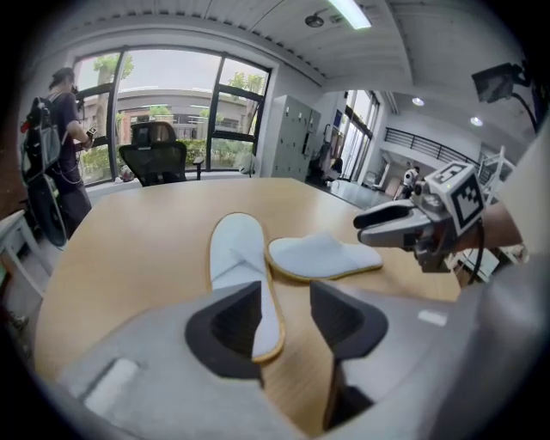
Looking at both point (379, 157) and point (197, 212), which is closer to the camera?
point (197, 212)

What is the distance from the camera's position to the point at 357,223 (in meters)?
0.212

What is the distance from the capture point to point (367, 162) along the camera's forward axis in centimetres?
527.4

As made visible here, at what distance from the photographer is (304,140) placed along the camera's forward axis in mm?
2156

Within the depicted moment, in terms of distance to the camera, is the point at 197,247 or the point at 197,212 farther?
the point at 197,212

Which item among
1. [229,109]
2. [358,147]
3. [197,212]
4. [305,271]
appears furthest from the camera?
[358,147]

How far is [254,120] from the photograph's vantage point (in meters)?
2.093

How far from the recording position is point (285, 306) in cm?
15.8

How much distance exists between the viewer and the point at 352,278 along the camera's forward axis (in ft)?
0.718

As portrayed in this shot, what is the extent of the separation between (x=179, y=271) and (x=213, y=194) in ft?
1.062

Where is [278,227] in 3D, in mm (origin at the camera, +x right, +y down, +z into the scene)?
(-6, 19, 326)

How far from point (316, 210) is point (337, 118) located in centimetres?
390.1

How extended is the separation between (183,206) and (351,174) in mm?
6508

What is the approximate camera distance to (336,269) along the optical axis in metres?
0.214

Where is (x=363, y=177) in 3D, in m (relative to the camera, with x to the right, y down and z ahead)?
(4.155, -2.124, 5.585)

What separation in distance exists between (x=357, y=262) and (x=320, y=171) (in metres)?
3.201

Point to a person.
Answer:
(67, 113)

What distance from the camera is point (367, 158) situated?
5245 mm

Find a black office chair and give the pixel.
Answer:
(154, 159)
